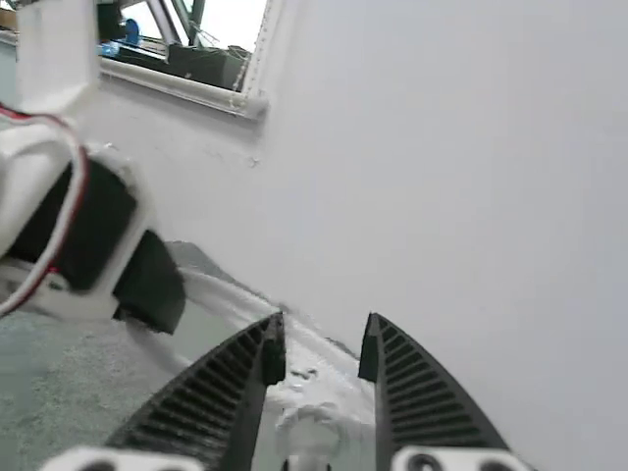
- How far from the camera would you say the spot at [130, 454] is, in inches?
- 2.8 inches, roughly.
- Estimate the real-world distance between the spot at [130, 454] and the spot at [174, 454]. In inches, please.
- Close to 0.3 inches.
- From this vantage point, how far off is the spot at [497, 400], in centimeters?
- It's roughly 47.8 centimeters from the lens.
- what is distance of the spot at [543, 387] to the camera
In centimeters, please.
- That's 45.0 centimeters.
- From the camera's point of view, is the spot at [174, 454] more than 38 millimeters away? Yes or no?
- Yes.
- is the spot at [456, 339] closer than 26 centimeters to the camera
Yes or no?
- No.
